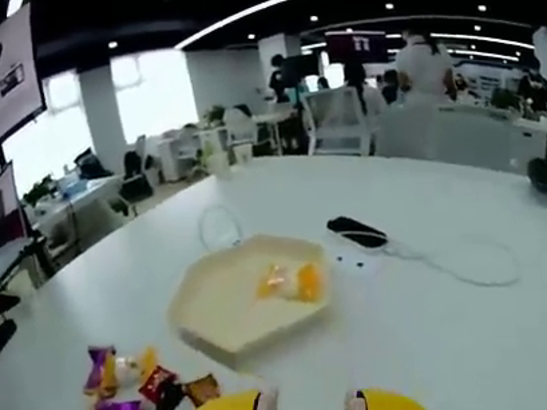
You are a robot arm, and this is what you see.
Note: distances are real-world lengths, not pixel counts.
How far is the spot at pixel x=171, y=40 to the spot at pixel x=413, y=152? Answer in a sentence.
A string stretched from the spot at pixel x=171, y=40 to the spot at pixel x=413, y=152 would measure 5595 millimeters.
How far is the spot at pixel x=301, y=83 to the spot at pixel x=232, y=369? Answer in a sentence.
A string stretched from the spot at pixel x=301, y=83 to the spot at pixel x=232, y=369 would measure 4028 millimeters.
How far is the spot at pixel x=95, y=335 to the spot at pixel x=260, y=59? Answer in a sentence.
A string stretched from the spot at pixel x=95, y=335 to the spot at pixel x=260, y=59 would measure 7252 millimeters.
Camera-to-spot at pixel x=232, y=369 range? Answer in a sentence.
The z-distance from the camera to the spot at pixel x=232, y=369 is 254 millimeters.
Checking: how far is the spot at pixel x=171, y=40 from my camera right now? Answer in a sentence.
From the viewpoint of this photo, the spot at pixel x=171, y=40 is 4719 millimeters away.
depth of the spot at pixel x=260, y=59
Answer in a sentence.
Measured from the camera, the spot at pixel x=260, y=59 is 6468 millimeters away.
